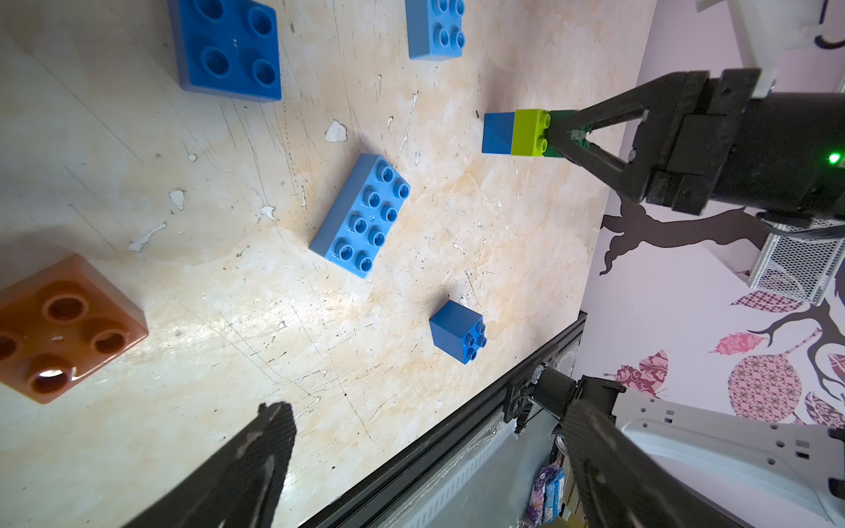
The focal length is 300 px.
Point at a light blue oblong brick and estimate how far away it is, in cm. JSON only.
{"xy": [361, 214], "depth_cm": 16.8}
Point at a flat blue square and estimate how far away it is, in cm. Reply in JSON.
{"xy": [229, 45], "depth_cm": 10.8}
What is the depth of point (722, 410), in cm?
59.9
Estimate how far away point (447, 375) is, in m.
0.321
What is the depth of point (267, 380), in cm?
17.1
